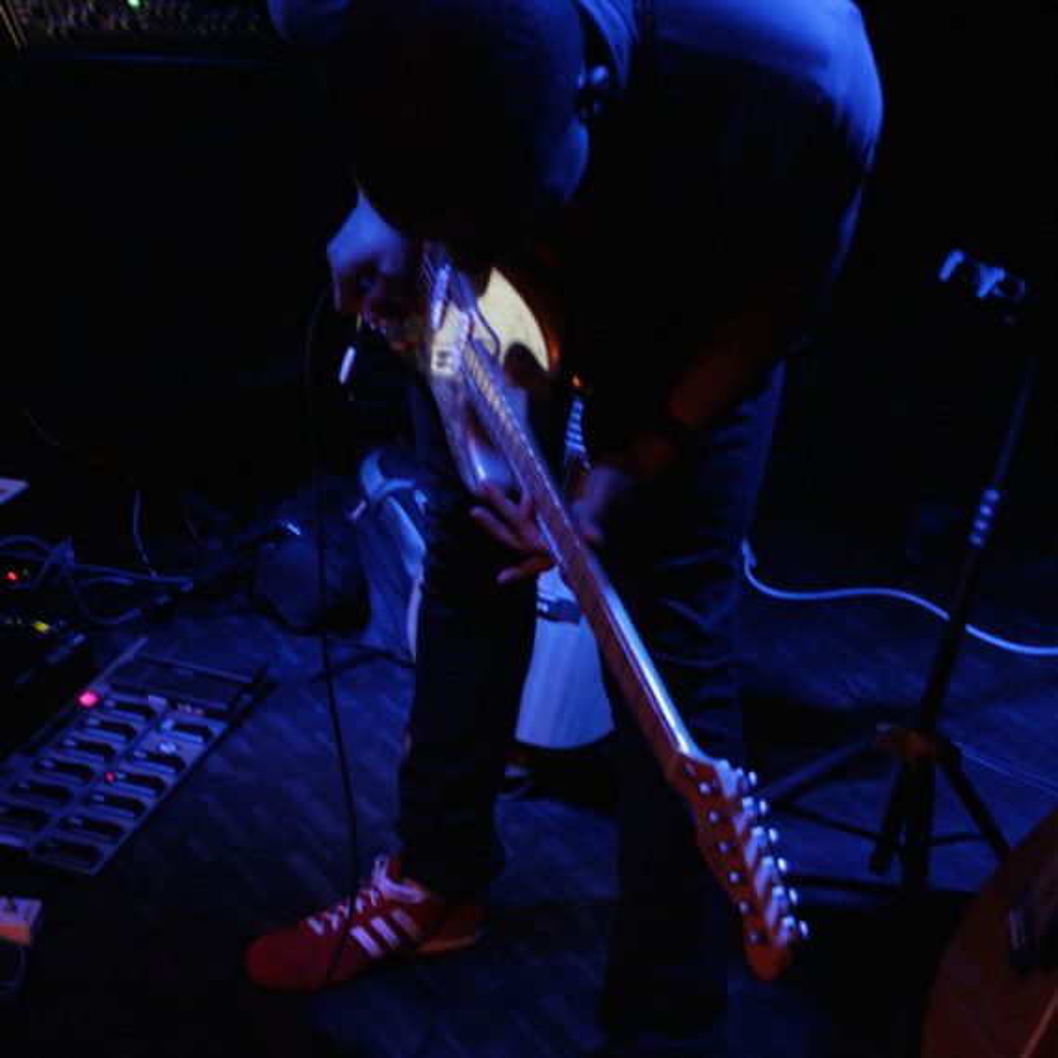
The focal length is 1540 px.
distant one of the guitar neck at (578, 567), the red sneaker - The red sneaker
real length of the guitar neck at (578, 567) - 0.4 m
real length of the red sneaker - 0.3 m
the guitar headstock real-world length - 0.2 m
